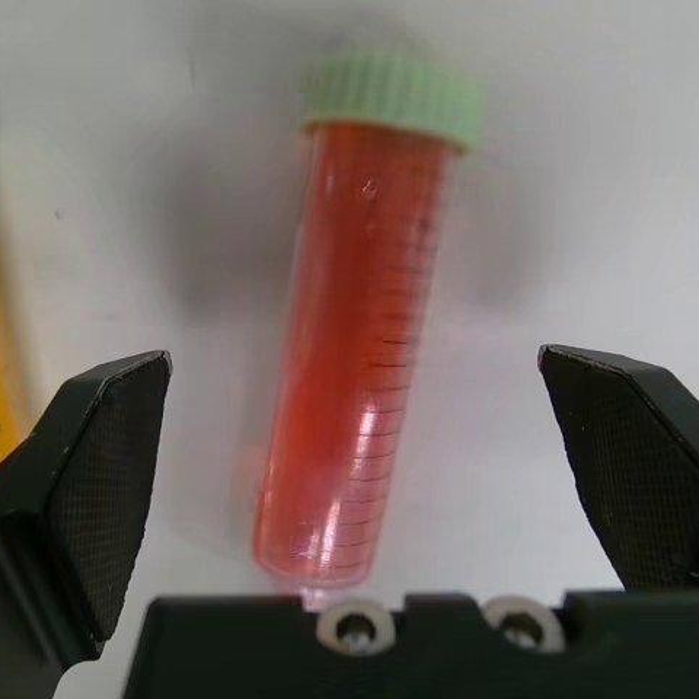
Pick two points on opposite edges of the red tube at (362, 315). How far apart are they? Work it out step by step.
True size ~ 10.6 cm
Endpoints: (323, 591), (400, 56)
Apparent size = sqrt((400 - 323)**2 + (591 - 56)**2) = 541 px
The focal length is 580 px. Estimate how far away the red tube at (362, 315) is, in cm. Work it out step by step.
Distance = focal length * true size / apparent size = 580 * 10.6 / 541 = 11.4 cm
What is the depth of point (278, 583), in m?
0.142
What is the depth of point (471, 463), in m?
0.132
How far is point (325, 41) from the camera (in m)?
0.117
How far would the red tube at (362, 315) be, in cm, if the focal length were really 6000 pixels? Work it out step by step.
Distance = focal length * true size / apparent size = 6000 * 10.6 / 541 = 117.6 cm
